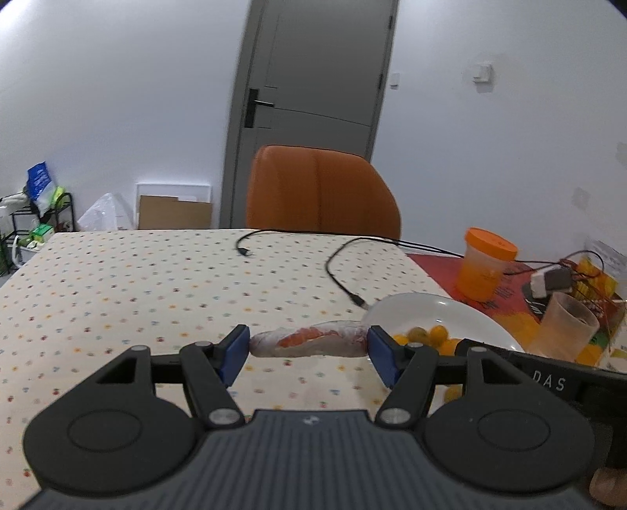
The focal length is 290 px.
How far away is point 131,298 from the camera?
0.30 meters

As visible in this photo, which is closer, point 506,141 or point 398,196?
point 506,141

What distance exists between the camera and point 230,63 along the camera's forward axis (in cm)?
127.3

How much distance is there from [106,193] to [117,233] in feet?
4.33

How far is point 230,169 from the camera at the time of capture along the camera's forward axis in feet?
5.06

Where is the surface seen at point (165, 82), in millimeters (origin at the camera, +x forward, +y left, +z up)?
(1218, 786, 972)

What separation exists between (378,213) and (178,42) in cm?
142.7

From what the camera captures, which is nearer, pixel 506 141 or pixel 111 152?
pixel 506 141

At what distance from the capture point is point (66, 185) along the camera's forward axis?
125.8 cm

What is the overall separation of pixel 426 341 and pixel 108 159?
1.77m

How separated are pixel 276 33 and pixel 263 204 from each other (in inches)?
52.02

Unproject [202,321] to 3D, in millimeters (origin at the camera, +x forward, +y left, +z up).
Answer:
(295, 117, -64)

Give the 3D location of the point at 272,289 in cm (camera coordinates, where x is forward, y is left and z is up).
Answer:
(37.6, 5.1, -3.5)

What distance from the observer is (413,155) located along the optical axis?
1.31m

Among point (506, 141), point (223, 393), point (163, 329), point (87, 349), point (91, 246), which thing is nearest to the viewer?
point (223, 393)

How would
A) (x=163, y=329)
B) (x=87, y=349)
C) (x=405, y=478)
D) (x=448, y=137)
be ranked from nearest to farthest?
(x=405, y=478) → (x=87, y=349) → (x=163, y=329) → (x=448, y=137)

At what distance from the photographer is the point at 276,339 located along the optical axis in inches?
5.36

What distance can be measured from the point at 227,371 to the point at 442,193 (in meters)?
1.23

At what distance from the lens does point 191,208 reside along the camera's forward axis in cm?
152.0

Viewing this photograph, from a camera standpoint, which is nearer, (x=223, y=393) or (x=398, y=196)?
(x=223, y=393)

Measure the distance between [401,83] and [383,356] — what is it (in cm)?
168.0

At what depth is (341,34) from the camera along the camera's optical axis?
1319 mm

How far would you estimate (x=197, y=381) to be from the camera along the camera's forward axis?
0.07 meters
